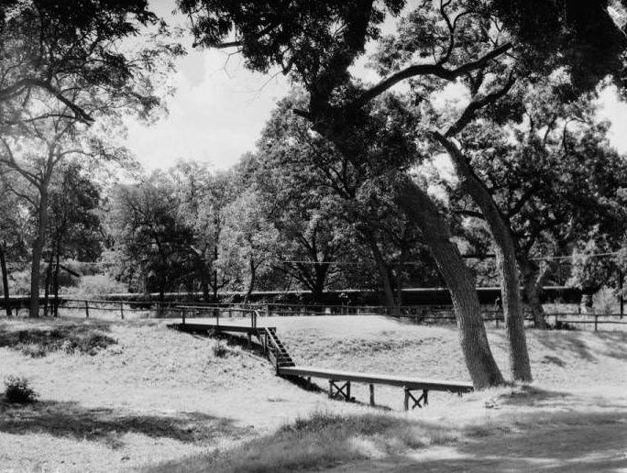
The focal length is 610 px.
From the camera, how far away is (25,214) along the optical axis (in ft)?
160

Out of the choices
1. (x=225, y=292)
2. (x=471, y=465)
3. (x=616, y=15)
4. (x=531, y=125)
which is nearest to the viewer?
(x=471, y=465)

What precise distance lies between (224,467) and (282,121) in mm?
32028

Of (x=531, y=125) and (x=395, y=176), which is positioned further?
(x=531, y=125)

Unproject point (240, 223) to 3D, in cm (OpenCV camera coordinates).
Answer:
(-508, -93, 4231)

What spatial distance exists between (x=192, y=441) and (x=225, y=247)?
29438mm

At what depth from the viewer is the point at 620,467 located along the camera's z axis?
22.4ft

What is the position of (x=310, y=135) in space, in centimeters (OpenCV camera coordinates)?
(-21, -667, 4000)

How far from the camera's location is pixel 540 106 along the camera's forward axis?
102ft

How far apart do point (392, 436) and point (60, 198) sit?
38.4 metres

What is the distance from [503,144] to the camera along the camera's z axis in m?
33.3

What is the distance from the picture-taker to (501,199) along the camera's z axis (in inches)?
1358

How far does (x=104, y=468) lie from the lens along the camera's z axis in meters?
11.9

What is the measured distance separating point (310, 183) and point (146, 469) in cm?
3241

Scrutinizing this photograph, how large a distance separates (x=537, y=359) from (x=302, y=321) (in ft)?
39.4

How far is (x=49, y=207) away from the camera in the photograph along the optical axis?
1704 inches

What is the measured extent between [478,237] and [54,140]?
2611cm

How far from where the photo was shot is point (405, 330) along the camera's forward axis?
107 feet

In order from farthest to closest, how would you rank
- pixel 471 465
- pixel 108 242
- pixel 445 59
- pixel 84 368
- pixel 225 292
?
1. pixel 108 242
2. pixel 225 292
3. pixel 84 368
4. pixel 445 59
5. pixel 471 465

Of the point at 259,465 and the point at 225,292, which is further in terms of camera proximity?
the point at 225,292

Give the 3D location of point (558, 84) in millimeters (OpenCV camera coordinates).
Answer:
(6508, -4026, 16109)

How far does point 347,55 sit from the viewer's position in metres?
13.8

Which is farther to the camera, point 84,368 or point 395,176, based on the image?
point 84,368
